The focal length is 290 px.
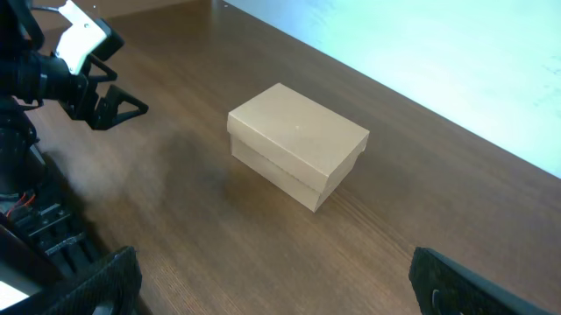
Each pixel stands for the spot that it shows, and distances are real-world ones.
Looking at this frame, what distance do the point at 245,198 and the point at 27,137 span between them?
0.308m

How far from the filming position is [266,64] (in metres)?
0.792

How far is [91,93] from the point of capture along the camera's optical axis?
379 mm

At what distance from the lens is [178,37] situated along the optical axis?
85.0 cm

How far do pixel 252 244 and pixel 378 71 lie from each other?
0.599 m

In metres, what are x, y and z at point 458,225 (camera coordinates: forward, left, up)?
(0.491, -0.315, -0.120)

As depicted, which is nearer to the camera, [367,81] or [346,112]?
[346,112]

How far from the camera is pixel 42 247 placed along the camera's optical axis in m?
0.373

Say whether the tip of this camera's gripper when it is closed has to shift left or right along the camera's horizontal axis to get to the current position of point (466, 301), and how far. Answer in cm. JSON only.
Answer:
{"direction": "right", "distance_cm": 4.6}

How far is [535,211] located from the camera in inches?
20.92

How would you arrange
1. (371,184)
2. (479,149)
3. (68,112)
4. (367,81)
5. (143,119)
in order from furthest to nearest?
(367,81) > (479,149) > (143,119) > (371,184) > (68,112)

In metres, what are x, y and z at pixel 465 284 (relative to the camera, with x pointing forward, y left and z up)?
(0.070, -0.046, -0.032)

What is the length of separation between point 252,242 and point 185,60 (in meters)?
0.552

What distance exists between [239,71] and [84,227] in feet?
1.666

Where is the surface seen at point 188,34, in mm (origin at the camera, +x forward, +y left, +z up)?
(866, 272, 374)

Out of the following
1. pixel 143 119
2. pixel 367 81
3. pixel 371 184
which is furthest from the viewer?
pixel 367 81

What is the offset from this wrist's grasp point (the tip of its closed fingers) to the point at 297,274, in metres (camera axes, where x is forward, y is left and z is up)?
(0.309, -0.028, -0.133)

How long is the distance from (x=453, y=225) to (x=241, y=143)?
0.395 m

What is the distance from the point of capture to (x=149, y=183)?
48.3 cm

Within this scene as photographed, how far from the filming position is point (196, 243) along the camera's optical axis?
1.374ft

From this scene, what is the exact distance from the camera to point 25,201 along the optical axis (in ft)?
1.318

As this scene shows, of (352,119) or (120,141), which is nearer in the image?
(120,141)

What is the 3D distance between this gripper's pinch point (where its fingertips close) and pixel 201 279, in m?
0.336

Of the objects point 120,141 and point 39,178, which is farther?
point 120,141

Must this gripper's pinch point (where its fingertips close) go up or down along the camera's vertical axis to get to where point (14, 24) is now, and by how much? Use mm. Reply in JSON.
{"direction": "up", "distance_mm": 174}

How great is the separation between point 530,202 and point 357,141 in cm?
39.1

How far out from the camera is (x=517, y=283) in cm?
42.9
